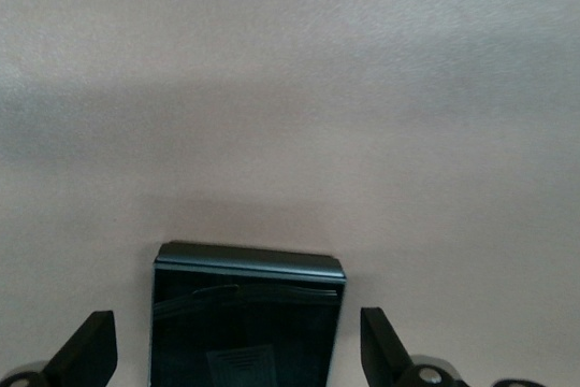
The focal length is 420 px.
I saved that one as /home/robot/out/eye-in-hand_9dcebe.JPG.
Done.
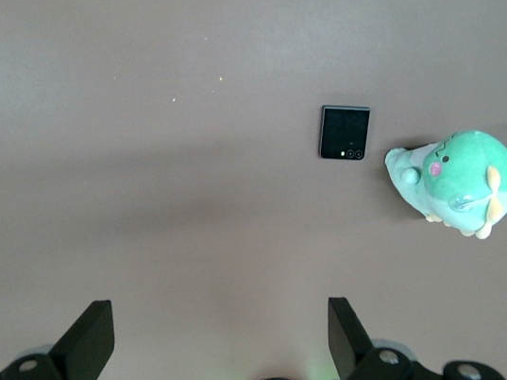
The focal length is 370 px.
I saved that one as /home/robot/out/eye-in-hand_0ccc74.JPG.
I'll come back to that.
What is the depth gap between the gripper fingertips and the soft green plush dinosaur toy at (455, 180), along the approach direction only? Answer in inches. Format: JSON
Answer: {"result_in": 10}
